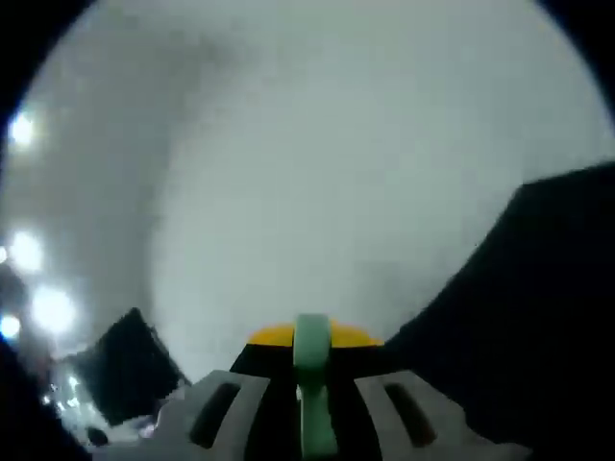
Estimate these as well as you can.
Query: I'd like the distance from the camera to the spot at x=472, y=176.
1) 67.9 cm 2) 38.3 cm
Result: 2
Query: Which is nearer to us in this shot, the spot at x=476, y=237 or the spot at x=430, y=283?
1) the spot at x=476, y=237 2) the spot at x=430, y=283
Result: 1
Query: Give the depth of the spot at x=465, y=181 relative to the camera.
1) 64.0 cm 2) 39.5 cm
Result: 2
Query: Straight-line distance, the spot at x=430, y=283 to the spot at x=465, y=181?
1) 43.2 cm 2) 63.7 cm 3) 19.9 cm 4) 29.3 cm
Result: 4
Query: Need depth of the spot at x=469, y=244 from the camera.
1) 41.6 cm 2) 24.6 cm
Result: 1
Query: Check: the spot at x=452, y=286 nearer than 60 cm to camera?
1) Yes 2) No
Result: 1
Query: Depth to the spot at x=460, y=274, please.
1) 22.7 cm 2) 41.0 cm
Result: 2
